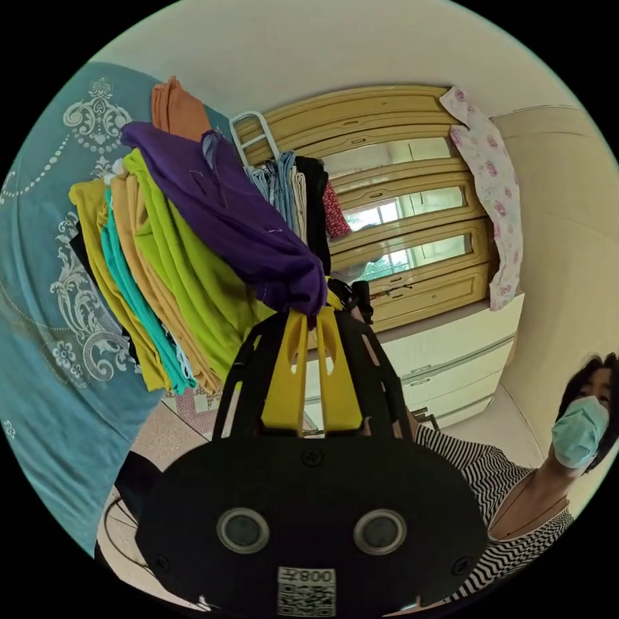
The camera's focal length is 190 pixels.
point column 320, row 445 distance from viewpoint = 4.9 cm
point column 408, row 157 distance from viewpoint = 109.8 cm
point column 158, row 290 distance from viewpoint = 22.9 cm
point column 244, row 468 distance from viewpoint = 4.2 cm
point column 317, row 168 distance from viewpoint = 54.4 cm
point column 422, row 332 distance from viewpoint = 173.7 cm
